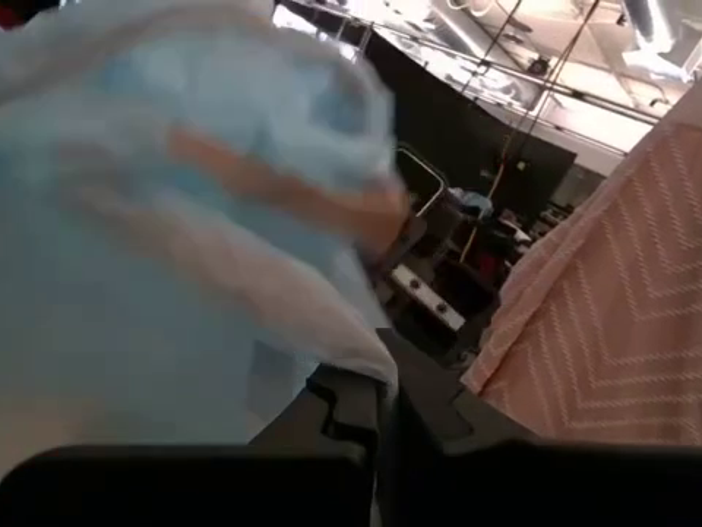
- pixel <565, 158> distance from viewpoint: 2.593 m
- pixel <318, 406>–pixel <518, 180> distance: 2.798 m
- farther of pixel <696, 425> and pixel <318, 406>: pixel <696, 425>
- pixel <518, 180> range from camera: 2.671 m
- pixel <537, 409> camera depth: 1.122 m
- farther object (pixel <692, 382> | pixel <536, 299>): pixel <536, 299>
